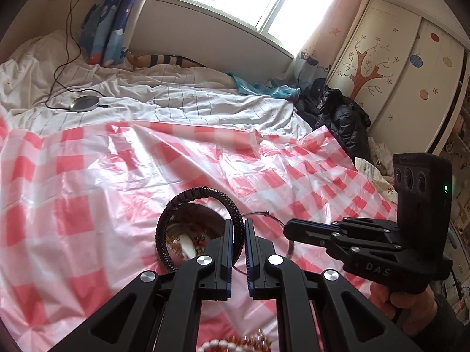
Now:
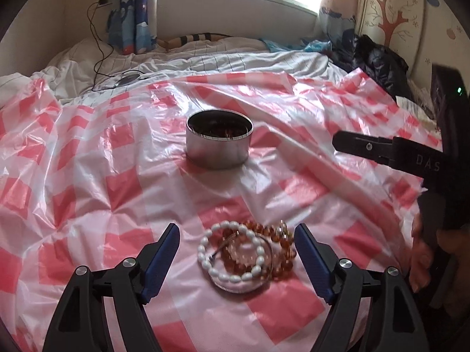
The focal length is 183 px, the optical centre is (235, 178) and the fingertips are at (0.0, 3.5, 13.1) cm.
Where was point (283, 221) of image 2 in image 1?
[260, 330]
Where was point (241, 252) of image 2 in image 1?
out of view
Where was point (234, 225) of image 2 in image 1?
[223, 344]
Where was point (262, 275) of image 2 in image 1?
out of view
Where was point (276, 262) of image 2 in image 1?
out of view
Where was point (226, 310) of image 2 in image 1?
out of view
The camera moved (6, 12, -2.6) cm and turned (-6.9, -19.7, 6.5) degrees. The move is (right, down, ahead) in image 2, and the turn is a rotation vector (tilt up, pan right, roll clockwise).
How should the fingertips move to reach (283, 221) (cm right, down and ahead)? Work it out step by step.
In image 1: (260, 330)
Lens distortion: too large to triangulate
Estimated depth ~ 19.8 cm
Right of the camera ~ 5.4 cm
Down from the camera ~ 4.9 cm
From the fingertips = (right, down, depth) - fingertips = (5.4, 4.9, 19.8) - (0.0, 3.5, 13.1) = (5.4, 1.4, 6.7) cm
Would the fingertips close on that exact spot? no
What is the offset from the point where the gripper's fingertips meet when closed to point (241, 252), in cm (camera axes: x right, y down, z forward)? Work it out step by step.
In image 1: out of view, so can't triangulate
Estimated depth ~ 16.7 cm
Right of the camera ~ 0.6 cm
Down from the camera ~ 7.2 cm
From the fingertips = (right, down, depth) - fingertips = (0.6, 7.2, 16.7) - (0.0, 3.5, 13.1) = (0.6, 3.7, 3.6) cm
Would the fingertips close on that exact spot? no
